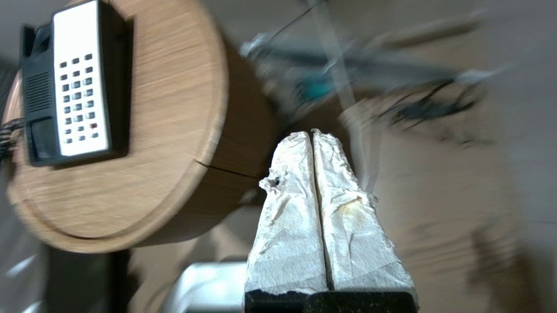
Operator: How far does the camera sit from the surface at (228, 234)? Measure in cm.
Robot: Roughly 99.8 centimeters from the viewpoint.
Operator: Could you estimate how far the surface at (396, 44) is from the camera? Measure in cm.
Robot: I'd say 85.5 centimeters.
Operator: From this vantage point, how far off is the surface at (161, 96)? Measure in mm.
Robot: Roughly 395 millimeters.
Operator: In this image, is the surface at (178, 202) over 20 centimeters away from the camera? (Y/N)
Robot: Y
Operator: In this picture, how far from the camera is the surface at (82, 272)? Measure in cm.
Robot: Close to 90.8 centimeters.
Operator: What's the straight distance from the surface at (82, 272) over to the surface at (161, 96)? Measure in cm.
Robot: Best guess: 78.7 centimeters.
